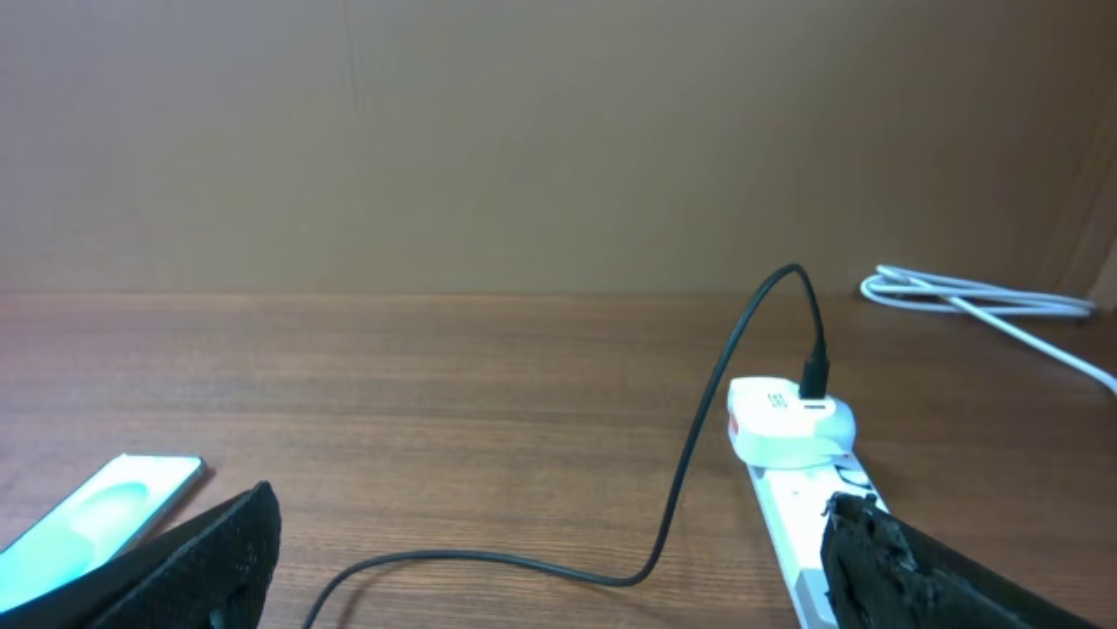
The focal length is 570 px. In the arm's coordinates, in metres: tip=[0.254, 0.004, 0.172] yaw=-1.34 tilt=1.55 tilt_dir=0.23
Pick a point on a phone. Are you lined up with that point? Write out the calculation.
Phone: at (123, 500)
Spot straight below the gripper: below the image
Offset right in the image ≈ -0.269 m
Offset up in the image ≈ 0.192 m
Image right, in the arm's axes = (cos(yaw), sin(yaw)) = (cos(-1.34), sin(-1.34)) = (0.229, -0.973)
Image up, in the arm's axes = (-sin(yaw), cos(yaw)) = (0.973, 0.229)
Move = offset right × image right + offset up × image up = -0.269 × (0.229, -0.973) + 0.192 × (0.973, 0.229) = (0.125, 0.306) m
Target = tip + move = (0.254, 0.004) + (0.125, 0.306) = (0.379, 0.310) m
Distance to move = √(0.125² + 0.306²) = 0.331 m
Lined up (within 0.02 m)? 0.331 ≥ 0.02, so no
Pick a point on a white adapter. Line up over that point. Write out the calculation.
White adapter: at (793, 434)
Spot straight below the gripper: below the image
Offset right in the image ≈ 0.137 m
Offset up in the image ≈ 0.196 m
Image right, in the arm's axes = (cos(yaw), sin(yaw)) = (cos(-1.34), sin(-1.34)) = (0.229, -0.973)
Image up, in the arm's axes = (-sin(yaw), cos(yaw)) = (0.973, 0.229)
Move = offset right × image right + offset up × image up = 0.137 × (0.229, -0.973) + 0.196 × (0.973, 0.229) = (0.222, -0.088) m
Target = tip + move = (0.254, 0.004) + (0.222, -0.088) = (0.476, -0.084) m
Distance to move = √(0.222² + (-0.088)²) = 0.239 m
Lined up already (within 0.02 m)? 0.239 ≥ 0.02, so no
